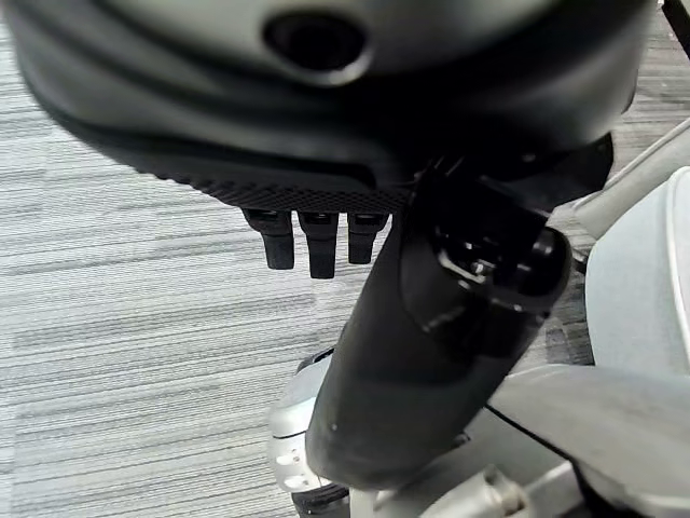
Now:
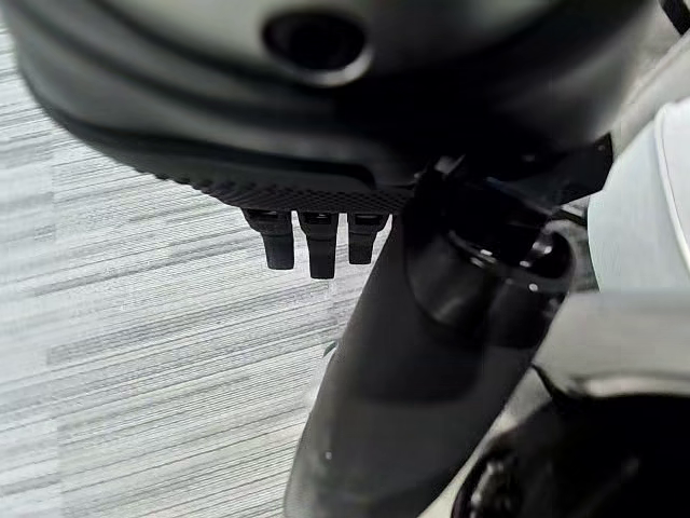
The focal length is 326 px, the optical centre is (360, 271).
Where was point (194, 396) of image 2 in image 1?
[159, 400]
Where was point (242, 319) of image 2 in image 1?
[219, 325]
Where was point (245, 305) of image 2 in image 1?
[225, 310]
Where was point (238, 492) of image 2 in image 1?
[193, 506]
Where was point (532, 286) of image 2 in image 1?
on the gripper
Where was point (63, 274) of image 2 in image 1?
[42, 256]
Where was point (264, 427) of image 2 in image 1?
[228, 441]
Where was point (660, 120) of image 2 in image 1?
[675, 177]
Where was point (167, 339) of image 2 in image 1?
[140, 336]
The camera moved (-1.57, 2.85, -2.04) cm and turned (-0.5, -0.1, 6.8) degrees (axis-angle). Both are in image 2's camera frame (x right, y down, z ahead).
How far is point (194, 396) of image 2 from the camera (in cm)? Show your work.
In image 1: (159, 400)
Lens distortion: small
Corrected for the turn = (159, 400) rotated by (0.5, 0.1, -6.8) degrees = (177, 419)
Shift in y = 419 - 396 = 23 px
Pixels from centre = 419 - 271 = 148 px
Depth = (focal length · move down - pixels from centre · move ahead) / shift = (326 · 2.85 - 148 · (-2.04)) / 23 = (929.1 - (-301.92)) / 23 = 1231.02 / 23 = 53.5 cm
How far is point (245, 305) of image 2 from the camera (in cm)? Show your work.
In image 1: (225, 310)
Lens distortion: small
Corrected for the turn = (225, 310) rotated by (0.5, 0.1, -6.8) degrees = (231, 323)
Shift in y = 323 - 305 = 18 px
Pixels from centre = 323 - 271 = 52 px
Depth = (focal length · move down - pixels from centre · move ahead) / shift = (326 · 2.85 - 52 · (-2.04)) / 18 = (929.1 - (-106.08)) / 18 = 1035.18 / 18 = 57.5 cm
